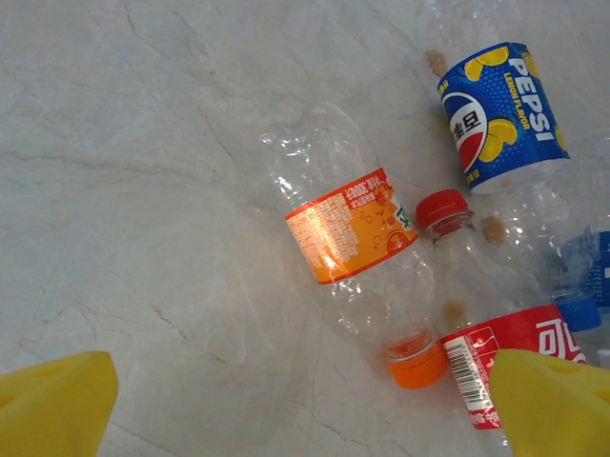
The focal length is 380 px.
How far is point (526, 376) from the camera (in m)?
0.079
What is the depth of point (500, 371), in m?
0.089
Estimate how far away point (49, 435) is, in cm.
7.0
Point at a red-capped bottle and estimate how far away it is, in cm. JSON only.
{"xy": [492, 305], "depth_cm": 22.9}
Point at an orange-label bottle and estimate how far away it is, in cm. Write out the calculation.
Position in the image: (356, 226)
Edges: (303, 253), (401, 204)
Size in the image = √((401 - 303)² + (253 - 204)²) = 110 px
Physical size ≈ 5.5 cm
Depth = focal length × physical size / size in the image = 380 × 5.5 / 110 = 19.0 cm
